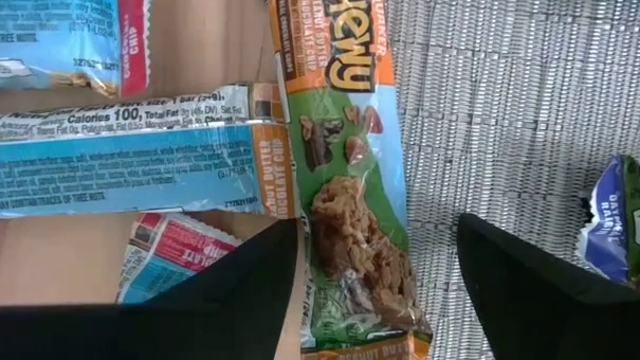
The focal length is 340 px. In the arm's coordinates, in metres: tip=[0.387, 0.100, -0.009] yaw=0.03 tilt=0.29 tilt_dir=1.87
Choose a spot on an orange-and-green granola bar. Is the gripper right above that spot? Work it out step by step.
Orange-and-green granola bar: pixel (354, 191)
Where the gripper would land: (376, 228)
Offset right in the image ≈ -0.006 m
Offset up in the image ≈ 0.015 m
Image right, in the arm's axes = (cos(yaw), sin(yaw)) = (cos(0.03), sin(0.03)) = (1.000, 0.030)
Image up, in the arm's axes = (-sin(yaw), cos(yaw)) = (-0.030, 1.000)
Move = offset right × image right + offset up × image up = -0.006 × (1.000, 0.030) + 0.015 × (-0.030, 1.000) = (-0.006, 0.015) m
Goal = tip + move = (0.387, 0.100) + (-0.006, 0.015) = (0.381, 0.115) m
Length of the move = √((-0.006)² + 0.015²) = 0.016 m
Lined up (within 0.02 m)? 0.016 < 0.02, so yes
